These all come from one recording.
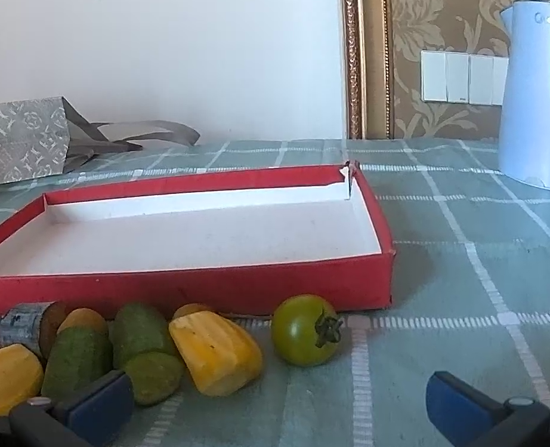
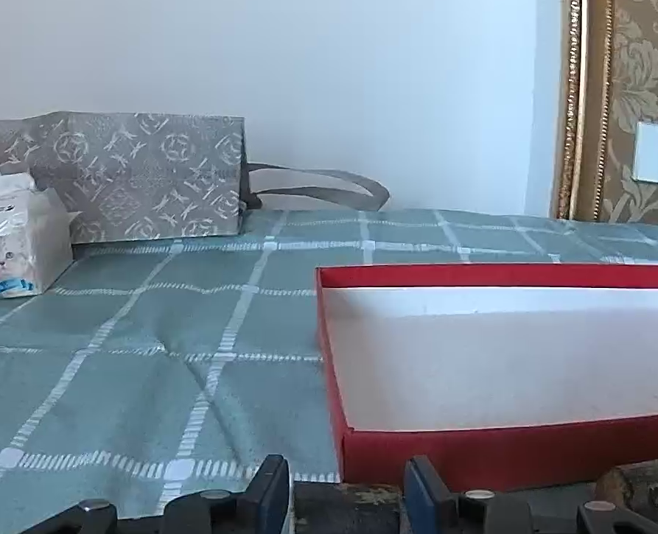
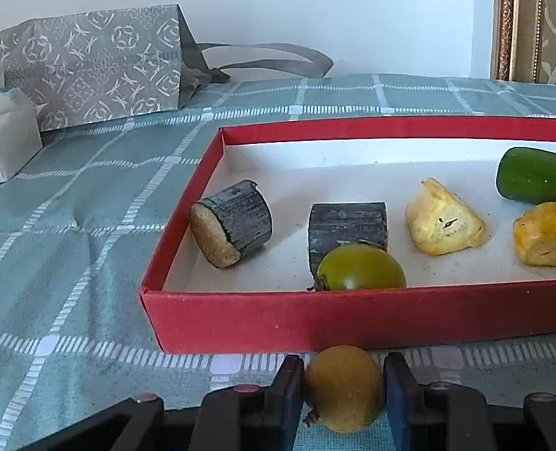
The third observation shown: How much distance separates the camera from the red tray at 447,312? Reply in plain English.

That's 6.4 inches.

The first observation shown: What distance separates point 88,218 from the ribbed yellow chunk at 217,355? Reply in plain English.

Just about 12.1 inches.

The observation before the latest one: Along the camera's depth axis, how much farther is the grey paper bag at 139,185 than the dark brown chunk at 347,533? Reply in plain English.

Just about 15.0 inches.

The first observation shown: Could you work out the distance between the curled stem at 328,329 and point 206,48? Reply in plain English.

Around 29.5 inches, point to point.

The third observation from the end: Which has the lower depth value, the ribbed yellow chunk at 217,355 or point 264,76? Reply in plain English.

The ribbed yellow chunk at 217,355 is in front.

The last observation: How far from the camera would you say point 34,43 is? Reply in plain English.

The camera is 17.8 inches from point 34,43.

